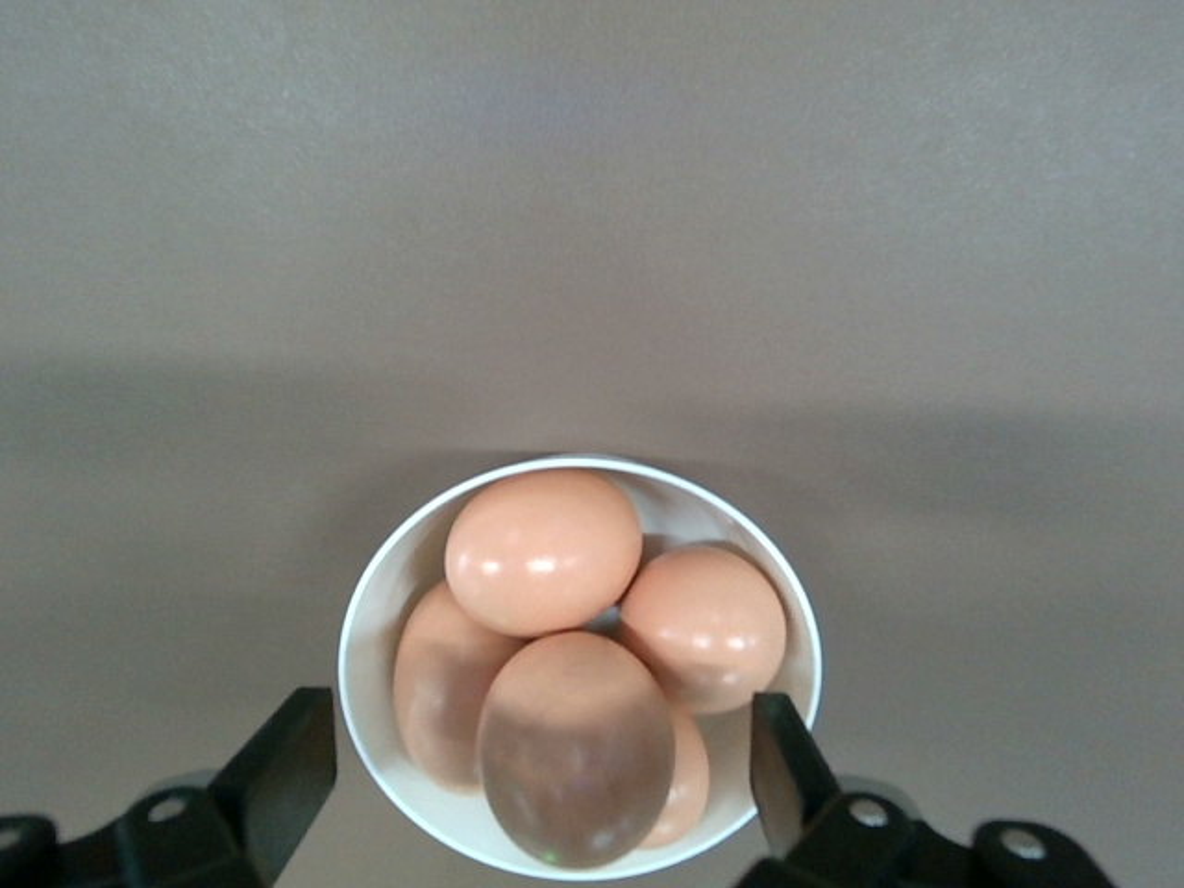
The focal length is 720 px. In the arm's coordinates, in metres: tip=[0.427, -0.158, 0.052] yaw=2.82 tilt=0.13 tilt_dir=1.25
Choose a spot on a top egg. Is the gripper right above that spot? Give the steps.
Top egg: pixel (572, 746)
Spot straight below the gripper: (549, 707)
Gap right in the image ≈ 0.005 m
Gap up in the image ≈ 0.001 m
Image right, in the arm's axes = (cos(yaw), sin(yaw)) = (cos(2.82), sin(2.82)) = (-0.949, 0.316)
Image up, in the arm's axes = (-sin(yaw), cos(yaw)) = (-0.316, -0.949)
Move = gap right * image right + gap up * image up = 0.005 * (-0.949, 0.316) + 0.001 * (-0.316, -0.949) = (-0.005, 0.001) m
Goal = tip + move = (0.427, -0.158) + (-0.005, 0.001) = (0.422, -0.157) m
Length of the move = sqrt((-0.005)^2 + 0.001^2) = 0.005 m
Lined up (within 0.02 m)? 0.005 < 0.02, so yes
